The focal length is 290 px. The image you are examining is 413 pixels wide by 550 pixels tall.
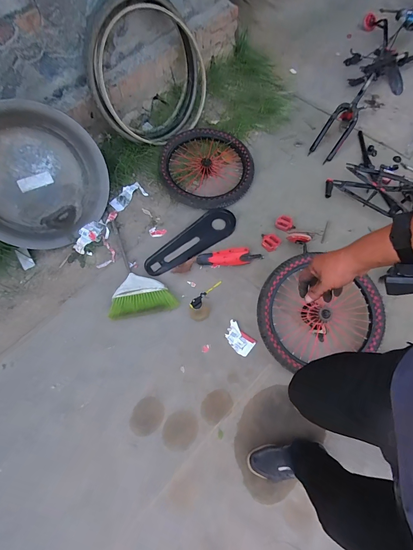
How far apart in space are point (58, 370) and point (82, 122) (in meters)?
1.177

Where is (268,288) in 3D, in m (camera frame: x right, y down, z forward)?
(0.242, 0.054, 1.114)

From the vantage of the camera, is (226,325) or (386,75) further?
(386,75)

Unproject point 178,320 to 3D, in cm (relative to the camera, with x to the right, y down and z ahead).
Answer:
(-11.5, 18.4, 116.4)

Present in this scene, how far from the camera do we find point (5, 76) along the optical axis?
1.102 meters

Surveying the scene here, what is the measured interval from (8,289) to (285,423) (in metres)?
1.271

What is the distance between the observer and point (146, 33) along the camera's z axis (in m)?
1.415

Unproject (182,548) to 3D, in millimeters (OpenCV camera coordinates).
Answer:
(-75, 867, 901)

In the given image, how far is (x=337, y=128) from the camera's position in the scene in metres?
1.565

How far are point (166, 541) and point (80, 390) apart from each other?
1.857 feet

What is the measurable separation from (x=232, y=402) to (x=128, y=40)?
5.627 ft

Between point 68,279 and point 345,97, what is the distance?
6.339 ft

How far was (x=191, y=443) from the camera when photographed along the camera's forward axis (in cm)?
102.4

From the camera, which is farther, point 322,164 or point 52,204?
point 322,164

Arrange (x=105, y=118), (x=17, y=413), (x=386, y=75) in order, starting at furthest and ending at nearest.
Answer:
(x=386, y=75) → (x=105, y=118) → (x=17, y=413)

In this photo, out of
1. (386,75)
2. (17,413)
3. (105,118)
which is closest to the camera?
(17,413)

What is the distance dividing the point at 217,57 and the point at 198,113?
0.380 m

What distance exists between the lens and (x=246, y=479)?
968mm

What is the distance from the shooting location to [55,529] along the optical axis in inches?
34.84

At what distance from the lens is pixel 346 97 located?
5.825 feet

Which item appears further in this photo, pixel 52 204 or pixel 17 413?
pixel 52 204

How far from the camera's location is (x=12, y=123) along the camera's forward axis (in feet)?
3.861

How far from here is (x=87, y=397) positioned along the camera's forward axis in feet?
3.518
